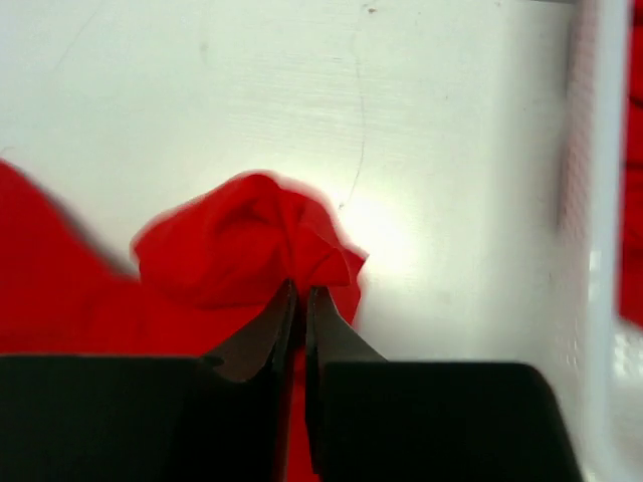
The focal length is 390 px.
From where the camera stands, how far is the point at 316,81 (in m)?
0.30

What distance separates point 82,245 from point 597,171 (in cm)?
32.2

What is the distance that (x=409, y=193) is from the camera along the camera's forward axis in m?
0.29

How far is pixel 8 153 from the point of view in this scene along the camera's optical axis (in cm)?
31.0

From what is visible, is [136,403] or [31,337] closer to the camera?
[136,403]

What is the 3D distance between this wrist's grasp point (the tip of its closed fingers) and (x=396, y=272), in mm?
147

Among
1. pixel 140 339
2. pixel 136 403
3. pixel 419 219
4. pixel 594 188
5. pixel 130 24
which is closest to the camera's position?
pixel 136 403

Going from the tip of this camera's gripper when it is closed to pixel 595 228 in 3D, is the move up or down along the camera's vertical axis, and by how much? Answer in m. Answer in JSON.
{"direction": "up", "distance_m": 0.025}

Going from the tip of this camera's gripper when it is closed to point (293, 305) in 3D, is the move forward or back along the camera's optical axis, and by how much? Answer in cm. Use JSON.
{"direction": "back", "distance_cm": 3.2}

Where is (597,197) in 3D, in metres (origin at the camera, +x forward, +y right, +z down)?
(0.177, 0.125, -0.023)

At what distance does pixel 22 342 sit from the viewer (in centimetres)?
26.6

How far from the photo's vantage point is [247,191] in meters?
0.14

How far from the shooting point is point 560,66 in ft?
0.97

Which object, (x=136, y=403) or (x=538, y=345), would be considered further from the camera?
(x=538, y=345)

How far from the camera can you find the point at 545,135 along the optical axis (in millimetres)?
291

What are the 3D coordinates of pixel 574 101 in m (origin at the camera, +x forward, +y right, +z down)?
(0.288, 0.187, -0.108)

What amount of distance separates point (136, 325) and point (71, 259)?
0.07 meters

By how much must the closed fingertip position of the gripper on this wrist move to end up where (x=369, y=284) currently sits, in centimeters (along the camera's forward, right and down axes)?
(13.4, 4.0, 1.0)

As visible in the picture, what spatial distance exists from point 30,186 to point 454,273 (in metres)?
0.32

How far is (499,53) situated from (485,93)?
0.116 ft

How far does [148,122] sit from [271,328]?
0.27 metres

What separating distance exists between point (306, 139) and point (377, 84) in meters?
0.07

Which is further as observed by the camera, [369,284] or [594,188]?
[369,284]

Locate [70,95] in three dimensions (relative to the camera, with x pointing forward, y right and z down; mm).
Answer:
(314, -203, -122)

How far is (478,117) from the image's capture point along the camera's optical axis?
0.29m

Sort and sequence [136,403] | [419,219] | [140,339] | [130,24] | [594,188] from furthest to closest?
[130,24]
[419,219]
[140,339]
[594,188]
[136,403]

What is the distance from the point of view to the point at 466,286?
279mm
